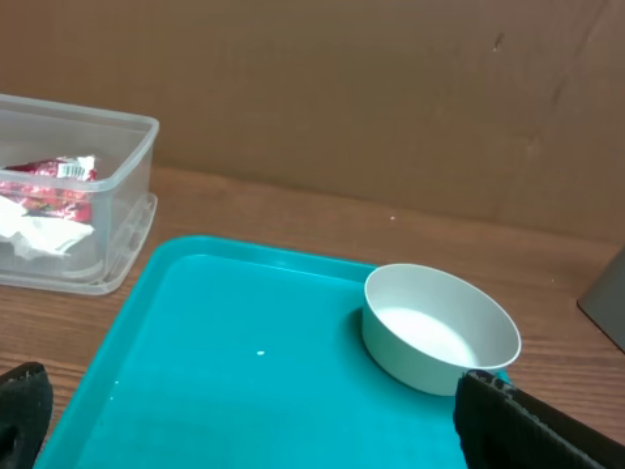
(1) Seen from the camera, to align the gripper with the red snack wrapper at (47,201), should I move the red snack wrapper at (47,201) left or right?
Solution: right
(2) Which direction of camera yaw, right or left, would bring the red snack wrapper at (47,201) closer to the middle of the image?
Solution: left
